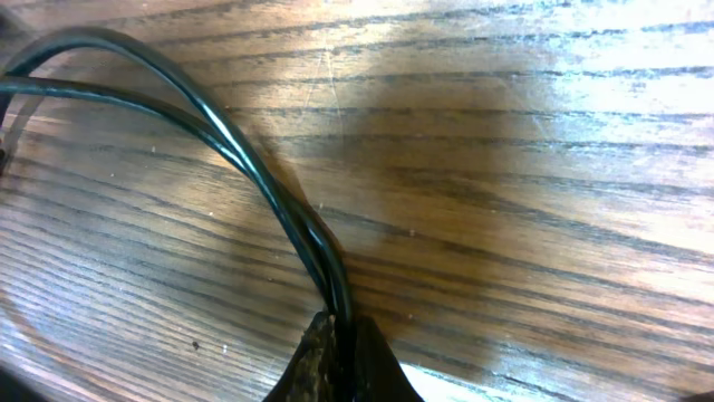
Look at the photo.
camera depth of the spot at pixel (499, 377):
3.5 inches
camera proximity the spot at pixel (229, 102) vs the spot at pixel (610, 41):
the spot at pixel (610, 41)
the spot at pixel (595, 382) camera depth:
3.3 inches
camera depth of the spot at pixel (337, 111):
3.5 inches
straight-line distance the spot at pixel (499, 377) to the spot at pixel (610, 41):
3.1 inches
